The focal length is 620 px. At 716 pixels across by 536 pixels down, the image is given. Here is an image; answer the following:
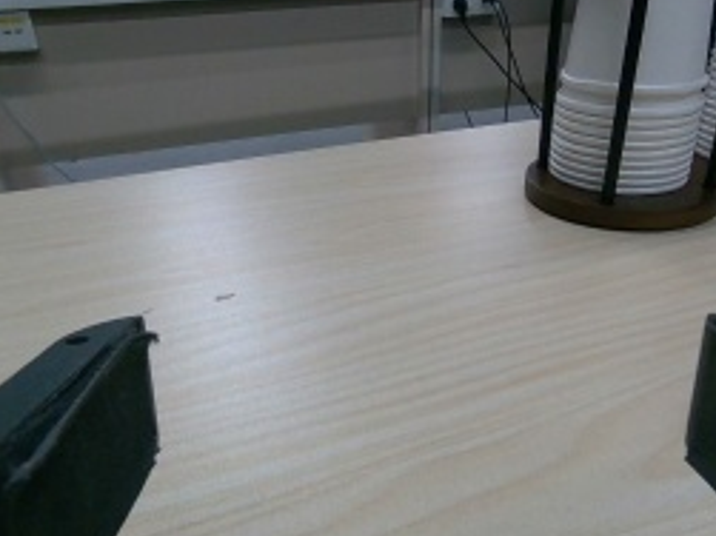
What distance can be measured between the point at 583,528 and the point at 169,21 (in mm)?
1560

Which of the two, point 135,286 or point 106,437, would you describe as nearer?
point 106,437

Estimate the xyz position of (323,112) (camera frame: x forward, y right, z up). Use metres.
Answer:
(1.658, -0.089, 0.409)

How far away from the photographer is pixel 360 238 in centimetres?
31.8

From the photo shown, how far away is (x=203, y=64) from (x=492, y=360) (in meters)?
1.485

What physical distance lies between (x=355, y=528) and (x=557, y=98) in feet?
0.895

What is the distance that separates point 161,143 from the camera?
159.8cm

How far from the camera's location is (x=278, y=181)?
40.5 centimetres

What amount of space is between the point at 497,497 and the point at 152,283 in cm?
18.5

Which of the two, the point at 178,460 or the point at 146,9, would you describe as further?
the point at 146,9

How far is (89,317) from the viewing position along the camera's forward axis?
25.6cm

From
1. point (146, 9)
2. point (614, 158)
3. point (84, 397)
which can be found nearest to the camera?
point (84, 397)

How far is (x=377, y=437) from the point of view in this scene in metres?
0.184

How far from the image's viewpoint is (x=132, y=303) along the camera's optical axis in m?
0.264

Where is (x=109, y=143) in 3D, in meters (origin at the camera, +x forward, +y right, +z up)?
(1.571, -0.617, 0.308)

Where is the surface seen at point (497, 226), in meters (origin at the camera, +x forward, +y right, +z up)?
(0.324, 0.073, 0.021)

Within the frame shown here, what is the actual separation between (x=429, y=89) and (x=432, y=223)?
1.501 metres

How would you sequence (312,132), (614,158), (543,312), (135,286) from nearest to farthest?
1. (543,312)
2. (135,286)
3. (614,158)
4. (312,132)

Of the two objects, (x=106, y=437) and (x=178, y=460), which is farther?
(x=178, y=460)

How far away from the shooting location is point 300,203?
1.194 ft

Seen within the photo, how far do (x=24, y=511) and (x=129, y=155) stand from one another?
172.6cm

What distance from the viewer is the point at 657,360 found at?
0.214 m

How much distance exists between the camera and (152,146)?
1596 millimetres
